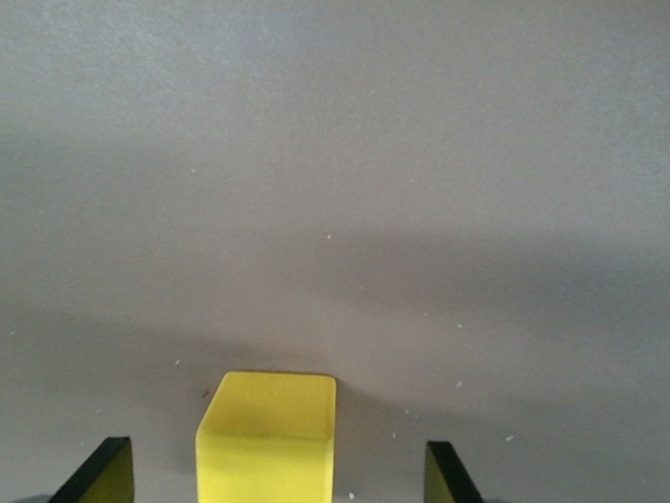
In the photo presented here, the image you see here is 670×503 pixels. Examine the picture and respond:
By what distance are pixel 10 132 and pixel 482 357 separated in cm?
21.9

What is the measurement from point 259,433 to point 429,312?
8.6 cm

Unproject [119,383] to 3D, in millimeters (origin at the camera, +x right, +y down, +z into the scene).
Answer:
(-100, 61, 224)

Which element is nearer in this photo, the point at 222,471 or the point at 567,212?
the point at 222,471

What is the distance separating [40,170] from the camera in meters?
0.20

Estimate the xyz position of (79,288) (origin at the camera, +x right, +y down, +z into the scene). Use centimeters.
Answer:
(-11.3, 1.6, 21.5)

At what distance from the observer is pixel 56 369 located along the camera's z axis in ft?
0.73

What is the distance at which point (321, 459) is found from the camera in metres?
0.17

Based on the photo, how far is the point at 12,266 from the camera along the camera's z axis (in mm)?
214

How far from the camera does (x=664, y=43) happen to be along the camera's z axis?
0.614 feet

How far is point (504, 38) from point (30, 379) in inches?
9.87

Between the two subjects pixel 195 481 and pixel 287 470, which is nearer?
pixel 287 470

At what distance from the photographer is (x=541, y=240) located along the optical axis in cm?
20.4

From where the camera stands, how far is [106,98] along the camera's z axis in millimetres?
198

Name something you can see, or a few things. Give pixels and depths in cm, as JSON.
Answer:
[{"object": "block", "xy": [267, 464], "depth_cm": 17.3}]

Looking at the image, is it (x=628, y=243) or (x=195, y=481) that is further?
(x=195, y=481)

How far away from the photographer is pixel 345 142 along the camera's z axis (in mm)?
198

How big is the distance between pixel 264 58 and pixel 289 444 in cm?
14.3
